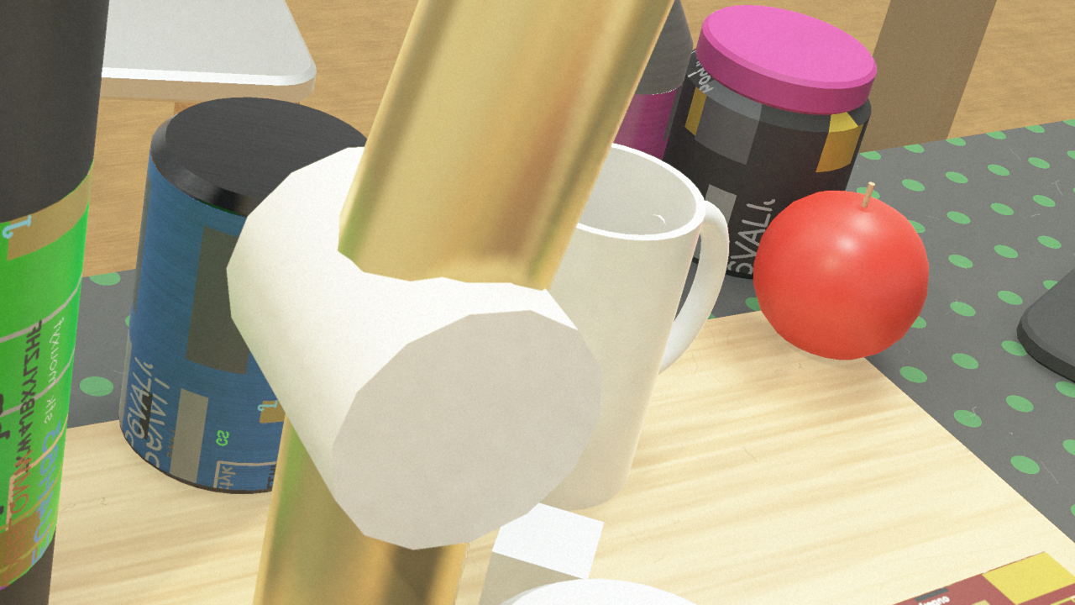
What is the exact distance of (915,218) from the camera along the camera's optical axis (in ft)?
2.95

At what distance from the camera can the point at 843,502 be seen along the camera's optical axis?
0.69 m

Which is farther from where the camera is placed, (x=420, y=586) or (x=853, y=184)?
(x=853, y=184)

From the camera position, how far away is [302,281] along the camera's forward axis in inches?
16.65

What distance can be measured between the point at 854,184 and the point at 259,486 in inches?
15.83

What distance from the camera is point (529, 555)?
57.7 centimetres

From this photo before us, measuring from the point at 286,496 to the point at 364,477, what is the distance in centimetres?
4.6

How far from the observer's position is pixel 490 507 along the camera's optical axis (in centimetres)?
43.3

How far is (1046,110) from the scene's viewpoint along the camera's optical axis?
3.20 m

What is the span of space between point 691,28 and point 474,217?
2.83 meters

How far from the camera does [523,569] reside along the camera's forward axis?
576 mm

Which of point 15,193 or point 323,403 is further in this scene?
point 15,193

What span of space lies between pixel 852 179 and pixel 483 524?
0.52 m

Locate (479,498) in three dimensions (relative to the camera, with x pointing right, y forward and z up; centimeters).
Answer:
(-1.3, 42.9, -4.4)

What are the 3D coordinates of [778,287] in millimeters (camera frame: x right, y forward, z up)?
(94, 745, 6)

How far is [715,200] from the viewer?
79.4 centimetres

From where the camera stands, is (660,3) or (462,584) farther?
(462,584)
